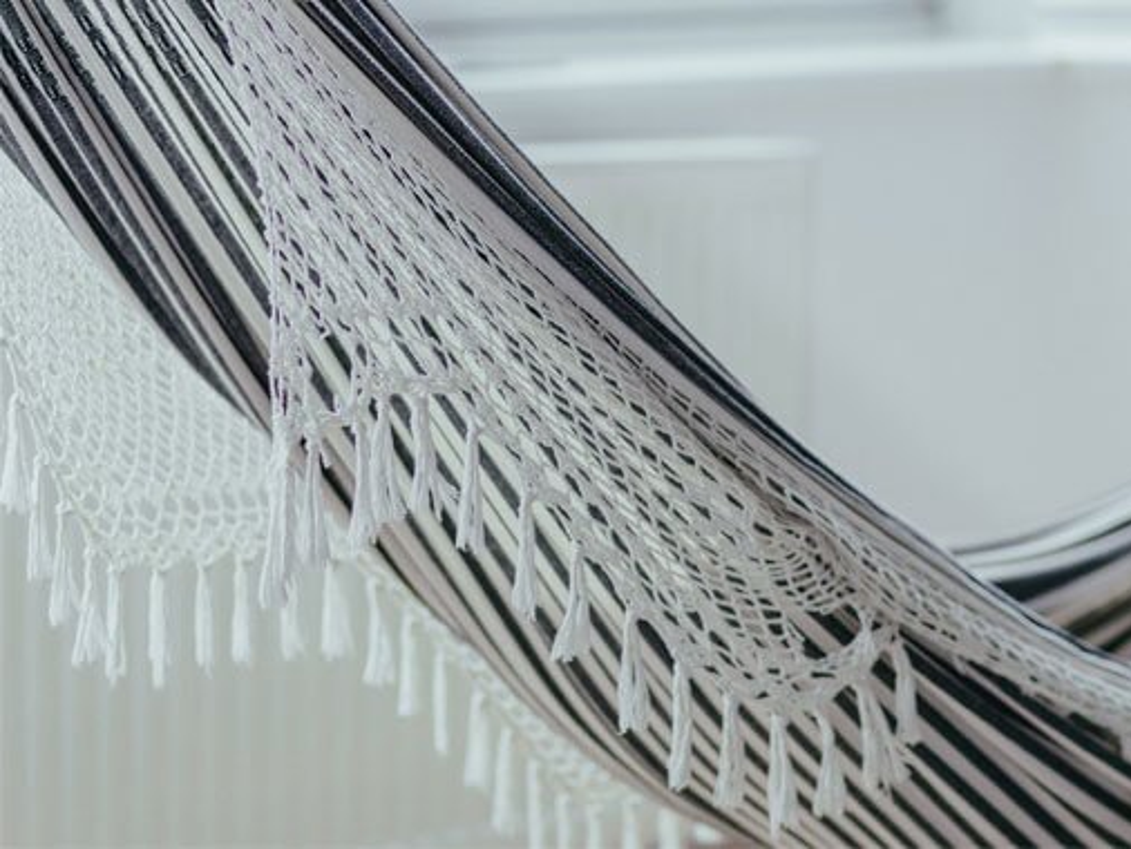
Need the farther of the spot at pixel (1020, 722) and the tassel near (278, 541) from the camera. -> In terms of distance to the camera, between the spot at pixel (1020, 722) and the tassel near (278, 541) the larger belongs to the spot at pixel (1020, 722).
Next, the distance between the spot at pixel (658, 573) and the tassel near (278, 541). -> Straight-line distance, the spot at pixel (658, 573) to the tassel near (278, 541): 0.26 m.
How much distance separates the camera from the spot at pixel (658, 573)? -> The camera's distance to the spot at pixel (658, 573) comes out to 2.50 m.
Work out how far the spot at pixel (562, 407) is from the camera's viewpoint. -> The spot at pixel (562, 407) lies at roughly 2.45 m from the camera.
